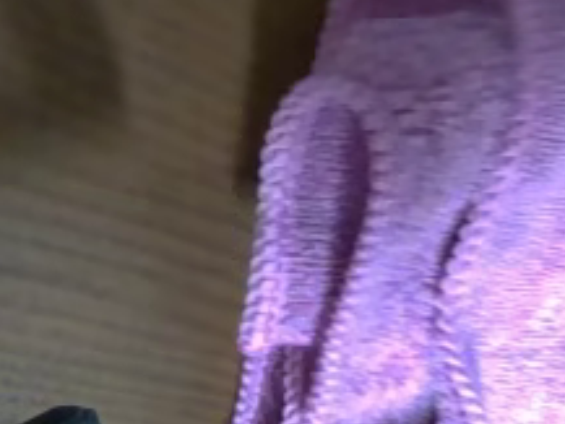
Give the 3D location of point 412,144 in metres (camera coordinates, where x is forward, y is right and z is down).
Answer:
(0.118, 0.018, -0.009)

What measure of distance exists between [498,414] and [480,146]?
0.165 feet

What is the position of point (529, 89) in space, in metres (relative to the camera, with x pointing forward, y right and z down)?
(0.120, 0.036, -0.018)

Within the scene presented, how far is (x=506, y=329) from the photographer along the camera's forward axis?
0.14 m

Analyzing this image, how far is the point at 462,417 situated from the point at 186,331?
5.2 centimetres

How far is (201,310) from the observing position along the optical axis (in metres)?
0.16

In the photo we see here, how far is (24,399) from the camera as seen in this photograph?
151 millimetres

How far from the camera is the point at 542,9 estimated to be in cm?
12.1

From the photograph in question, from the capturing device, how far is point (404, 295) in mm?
129

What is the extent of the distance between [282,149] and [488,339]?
4.8cm

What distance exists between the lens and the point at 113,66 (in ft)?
0.45

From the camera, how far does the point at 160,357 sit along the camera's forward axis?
6.27 inches

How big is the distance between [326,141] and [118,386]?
0.06 metres

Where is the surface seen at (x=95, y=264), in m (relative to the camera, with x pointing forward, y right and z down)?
(0.147, -0.029, 0.008)

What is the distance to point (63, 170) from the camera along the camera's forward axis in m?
0.14

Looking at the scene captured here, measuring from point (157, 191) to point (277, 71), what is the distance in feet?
0.09

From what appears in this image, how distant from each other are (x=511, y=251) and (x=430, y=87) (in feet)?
0.10

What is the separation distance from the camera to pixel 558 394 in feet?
0.50
